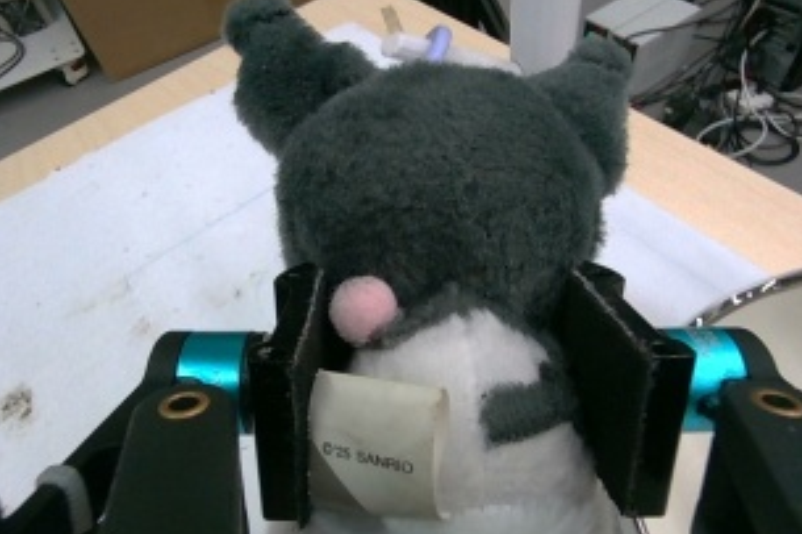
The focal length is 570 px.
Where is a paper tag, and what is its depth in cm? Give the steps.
Pixel: (377, 419)
Endpoints: (374, 514), (381, 380)
Apparent size = sqrt((381 - 374)^2 + (514 - 380)^2) = 134 px
Actual size: about 1.8 cm
Depth = focal length * actual size / apparent size = 570 * 1.8 / 134 = 7.7 cm
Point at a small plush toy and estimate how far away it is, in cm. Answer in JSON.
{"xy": [466, 264], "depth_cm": 8.1}
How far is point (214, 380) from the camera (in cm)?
8.0
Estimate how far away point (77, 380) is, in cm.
30.0
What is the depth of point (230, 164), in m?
0.389
